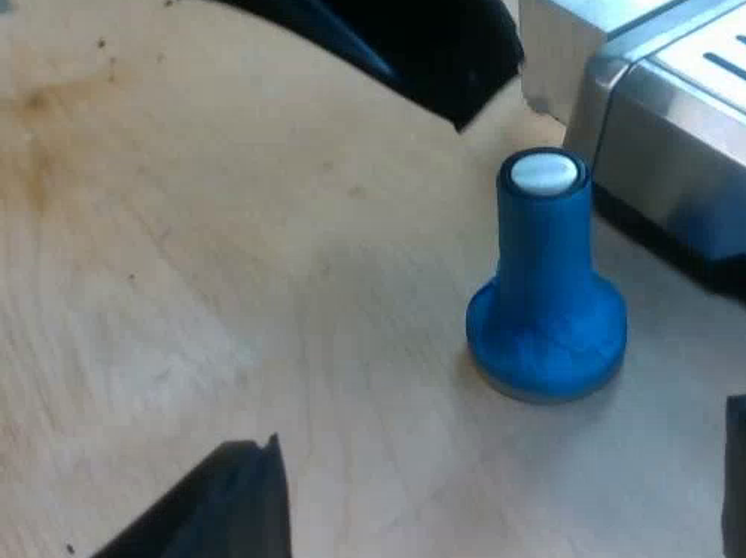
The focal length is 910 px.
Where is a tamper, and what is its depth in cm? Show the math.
Position in the image: (544, 287)
Edge pixels: (547, 148), (547, 398)
Size in the image = 398 - 148 = 250 px
Actual size ≈ 7.4 cm
Depth = focal length * actual size / size in the image = 910 * 7.4 / 250 = 26.9 cm
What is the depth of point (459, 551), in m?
0.245
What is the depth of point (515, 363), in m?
0.270
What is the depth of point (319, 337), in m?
0.302
